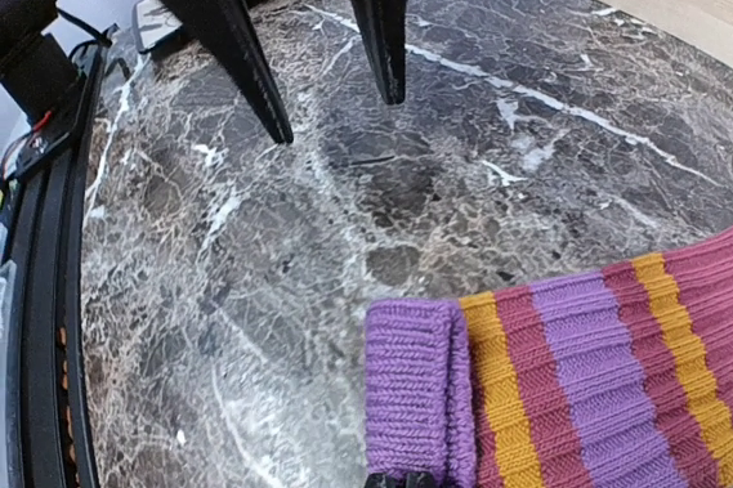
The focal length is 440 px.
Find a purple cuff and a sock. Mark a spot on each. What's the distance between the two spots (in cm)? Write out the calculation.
Purple cuff: pixel (419, 392), depth ≈ 9.7 cm
Sock: pixel (576, 408), depth ≈ 9.6 cm
Offset in the image plane ≈ 3.8 cm
Depth offset = 9.7 - 9.6 = 0.1 cm
Total distance = √(offset in the image plane² + depth offset²) = √(3.8² + 0.1²) = 3.8 cm
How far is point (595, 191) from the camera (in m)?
0.138
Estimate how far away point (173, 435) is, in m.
0.122
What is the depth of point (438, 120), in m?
0.172
